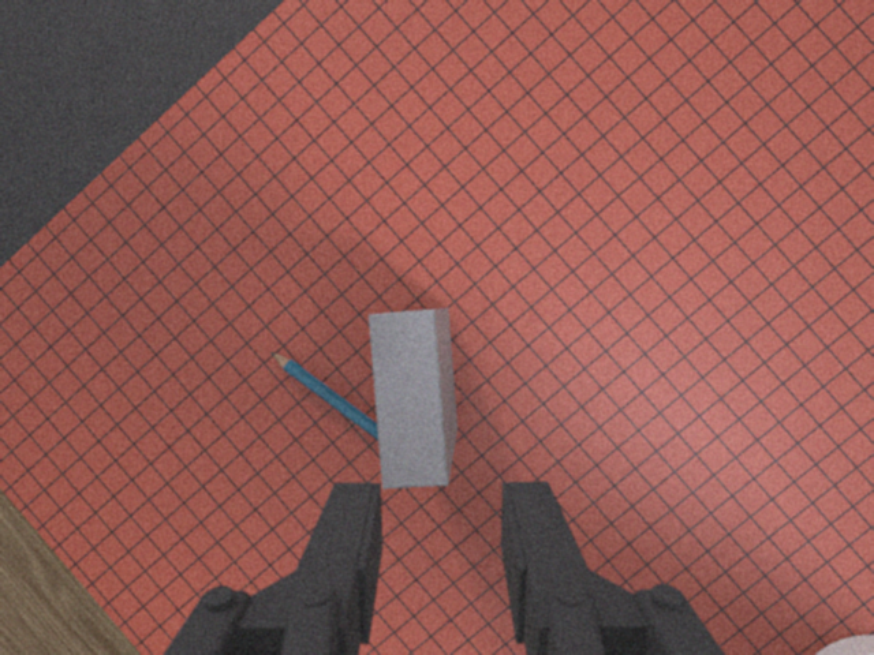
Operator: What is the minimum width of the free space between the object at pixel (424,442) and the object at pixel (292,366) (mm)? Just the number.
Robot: 8
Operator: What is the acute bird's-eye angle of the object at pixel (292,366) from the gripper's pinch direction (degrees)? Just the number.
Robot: 37
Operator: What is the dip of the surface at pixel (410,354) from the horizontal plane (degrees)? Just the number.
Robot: 0
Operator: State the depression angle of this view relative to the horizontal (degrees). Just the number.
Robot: 86
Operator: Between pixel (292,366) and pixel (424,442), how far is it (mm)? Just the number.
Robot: 140
